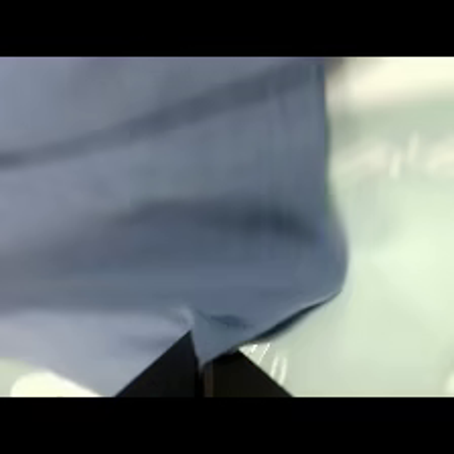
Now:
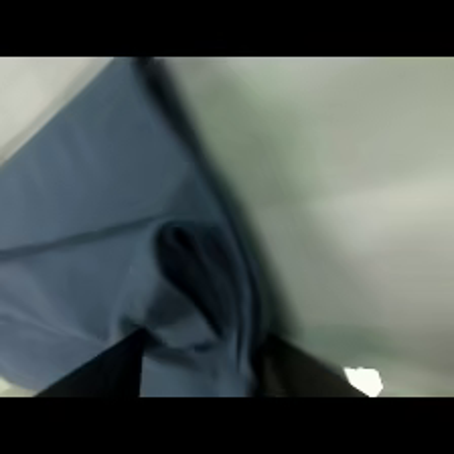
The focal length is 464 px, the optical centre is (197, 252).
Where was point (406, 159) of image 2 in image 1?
out of view
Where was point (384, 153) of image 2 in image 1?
out of view
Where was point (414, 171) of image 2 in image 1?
out of view
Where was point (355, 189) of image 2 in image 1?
out of view
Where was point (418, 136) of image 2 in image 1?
out of view
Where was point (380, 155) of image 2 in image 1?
out of view
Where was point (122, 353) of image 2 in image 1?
on the gripper
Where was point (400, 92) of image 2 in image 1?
out of view
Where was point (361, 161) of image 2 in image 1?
out of view
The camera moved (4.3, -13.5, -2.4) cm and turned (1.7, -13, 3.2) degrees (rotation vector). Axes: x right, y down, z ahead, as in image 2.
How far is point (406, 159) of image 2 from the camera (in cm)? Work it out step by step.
Same point in image 1: out of view, so can't triangulate
Estimated depth ≈ 11.4 cm
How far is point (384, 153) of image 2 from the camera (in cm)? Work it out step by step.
Same point in image 1: out of view, so can't triangulate
Estimated depth ≈ 11.7 cm
